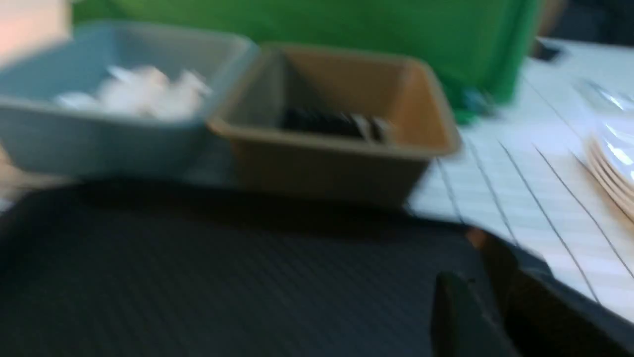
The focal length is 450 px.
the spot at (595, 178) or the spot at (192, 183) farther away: the spot at (595, 178)
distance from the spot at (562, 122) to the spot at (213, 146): 549 millimeters
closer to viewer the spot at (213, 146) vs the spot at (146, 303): the spot at (146, 303)
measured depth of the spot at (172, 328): 300 millimeters
